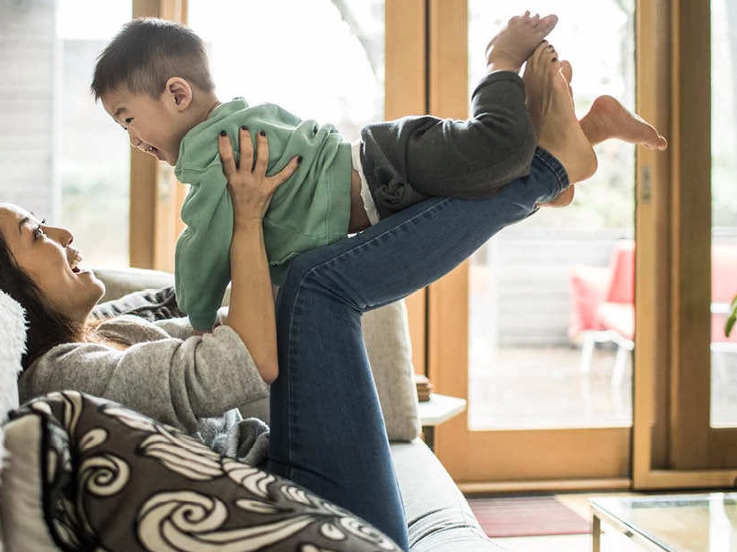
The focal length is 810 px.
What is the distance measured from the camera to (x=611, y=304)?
3241 mm

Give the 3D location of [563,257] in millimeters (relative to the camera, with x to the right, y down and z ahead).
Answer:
(756, -70, 3201)

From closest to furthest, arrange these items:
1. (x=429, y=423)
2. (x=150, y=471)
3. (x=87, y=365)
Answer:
(x=150, y=471), (x=87, y=365), (x=429, y=423)

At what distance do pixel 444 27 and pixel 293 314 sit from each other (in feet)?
6.83

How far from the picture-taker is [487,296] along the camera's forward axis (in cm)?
313

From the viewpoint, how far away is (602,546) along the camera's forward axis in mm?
2581

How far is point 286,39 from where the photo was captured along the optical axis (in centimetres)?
303

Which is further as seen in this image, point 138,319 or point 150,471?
point 138,319

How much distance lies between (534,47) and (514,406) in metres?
2.03

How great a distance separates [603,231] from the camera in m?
3.19

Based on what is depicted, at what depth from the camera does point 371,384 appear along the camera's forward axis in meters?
1.20

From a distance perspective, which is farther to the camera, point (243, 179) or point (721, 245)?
point (721, 245)

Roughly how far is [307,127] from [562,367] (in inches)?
83.9

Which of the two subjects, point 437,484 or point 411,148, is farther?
point 437,484

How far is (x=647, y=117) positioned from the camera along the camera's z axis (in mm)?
3044

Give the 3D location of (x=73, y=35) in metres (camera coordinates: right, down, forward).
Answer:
(-1.07, -0.87, 2.87)

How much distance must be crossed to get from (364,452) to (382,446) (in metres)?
0.04

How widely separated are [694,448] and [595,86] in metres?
1.44

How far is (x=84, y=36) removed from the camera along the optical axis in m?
2.88

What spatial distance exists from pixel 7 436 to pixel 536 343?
270cm

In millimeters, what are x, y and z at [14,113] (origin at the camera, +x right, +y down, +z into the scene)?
(-1277, -588, 2848)

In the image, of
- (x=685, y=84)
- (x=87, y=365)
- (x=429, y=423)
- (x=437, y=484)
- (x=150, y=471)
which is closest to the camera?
(x=150, y=471)

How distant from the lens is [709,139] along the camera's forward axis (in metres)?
3.14
